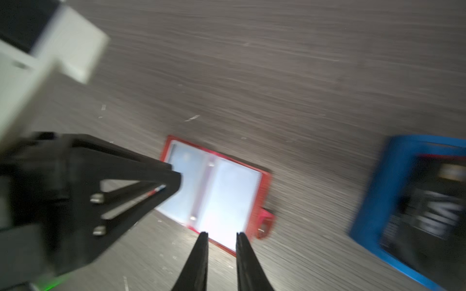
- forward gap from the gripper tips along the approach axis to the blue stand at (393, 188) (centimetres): 5.8
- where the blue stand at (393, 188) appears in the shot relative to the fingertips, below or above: above
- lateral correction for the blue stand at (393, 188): right
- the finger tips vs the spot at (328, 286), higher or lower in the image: higher
